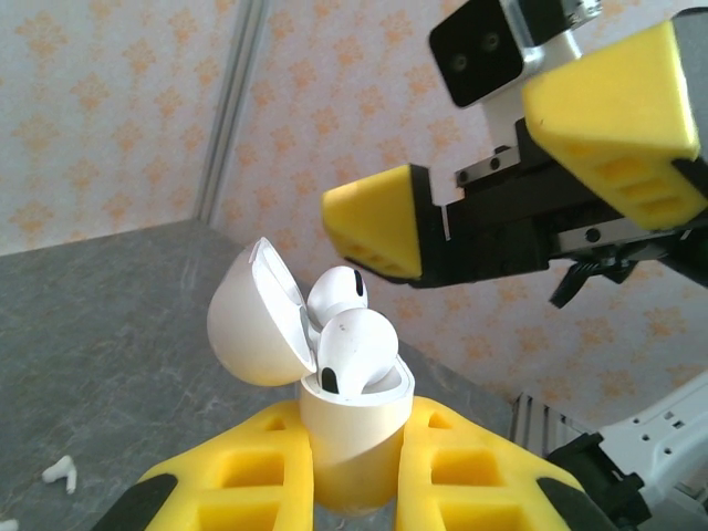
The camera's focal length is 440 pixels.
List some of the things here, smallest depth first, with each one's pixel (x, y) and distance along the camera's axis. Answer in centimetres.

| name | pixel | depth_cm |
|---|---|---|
| white wireless earbud | [357, 347] | 7.6 |
| white wireless earbud | [337, 290] | 9.6 |

